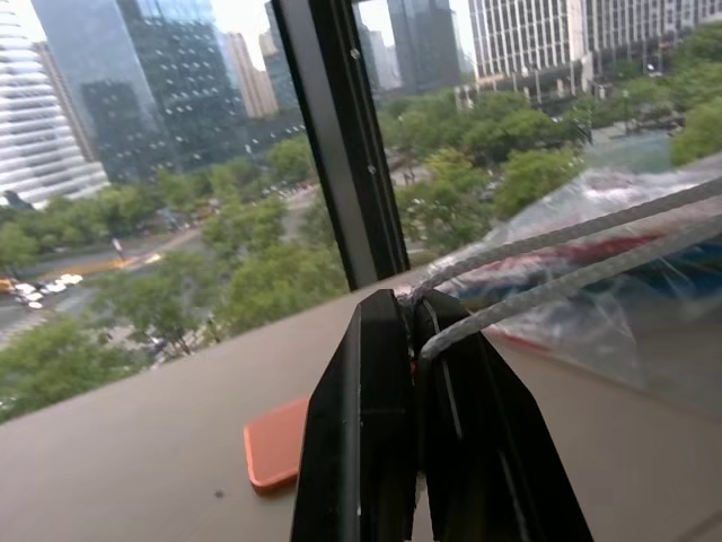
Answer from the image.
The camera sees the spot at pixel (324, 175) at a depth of 0.917 m.
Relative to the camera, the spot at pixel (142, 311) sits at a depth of 0.909 m.
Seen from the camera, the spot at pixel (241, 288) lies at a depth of 0.961 m.
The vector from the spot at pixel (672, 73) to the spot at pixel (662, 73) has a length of 0.027 m.
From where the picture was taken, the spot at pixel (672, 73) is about 1.004 m away.
